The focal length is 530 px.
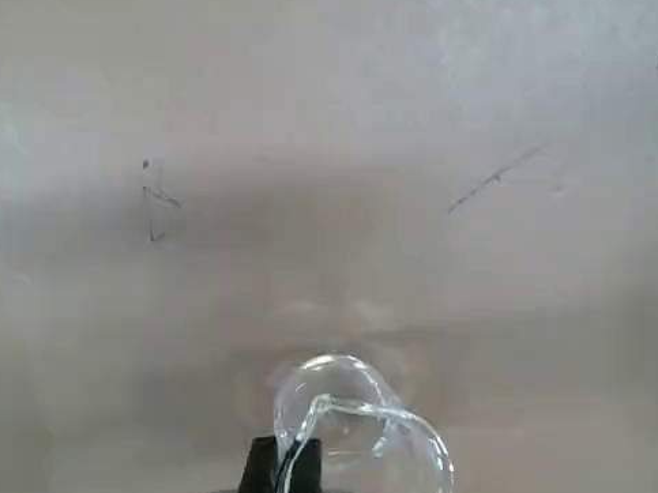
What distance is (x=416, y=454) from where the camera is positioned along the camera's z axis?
0.730 feet

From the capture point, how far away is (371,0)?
0.608 feet

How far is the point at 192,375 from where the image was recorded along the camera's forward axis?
21.6 centimetres

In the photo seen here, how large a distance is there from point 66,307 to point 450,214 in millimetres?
158

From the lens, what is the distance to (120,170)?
20.0 cm

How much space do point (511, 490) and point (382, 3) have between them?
203 millimetres

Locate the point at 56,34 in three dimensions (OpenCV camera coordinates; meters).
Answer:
(-0.098, -0.076, 0.190)

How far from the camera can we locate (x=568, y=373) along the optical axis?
0.212 metres

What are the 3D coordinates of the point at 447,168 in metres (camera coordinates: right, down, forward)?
(0.043, -0.029, 0.197)

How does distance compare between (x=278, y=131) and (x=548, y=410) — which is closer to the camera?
(x=278, y=131)

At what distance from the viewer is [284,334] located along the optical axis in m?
0.212

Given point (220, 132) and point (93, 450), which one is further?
point (93, 450)

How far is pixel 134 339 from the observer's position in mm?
214

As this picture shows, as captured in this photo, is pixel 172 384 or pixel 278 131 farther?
pixel 172 384

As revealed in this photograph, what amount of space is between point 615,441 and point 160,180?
0.700ft

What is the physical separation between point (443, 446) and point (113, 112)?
0.187 m

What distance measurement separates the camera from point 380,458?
22.4 cm

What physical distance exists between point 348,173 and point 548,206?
76 mm

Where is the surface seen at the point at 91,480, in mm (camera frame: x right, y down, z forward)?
(-107, 105, 229)

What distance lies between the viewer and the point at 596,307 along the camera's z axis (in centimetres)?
20.6

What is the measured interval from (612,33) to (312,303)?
143mm
